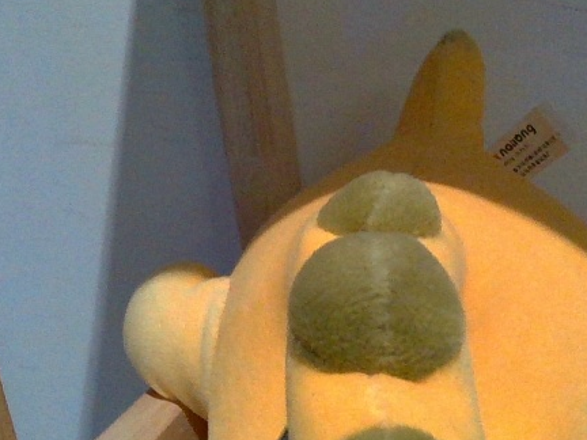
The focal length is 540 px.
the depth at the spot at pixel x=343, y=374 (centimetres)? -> Depth: 6.7 centimetres.
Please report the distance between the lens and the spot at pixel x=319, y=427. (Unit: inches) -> 2.6 inches.
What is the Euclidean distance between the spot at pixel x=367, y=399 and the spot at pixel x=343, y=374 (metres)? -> That's roughly 0.005 metres.
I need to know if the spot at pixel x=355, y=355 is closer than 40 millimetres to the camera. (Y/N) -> N.
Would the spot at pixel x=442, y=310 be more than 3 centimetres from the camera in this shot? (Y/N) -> Y.
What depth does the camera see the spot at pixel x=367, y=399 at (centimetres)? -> The depth is 6.3 centimetres.
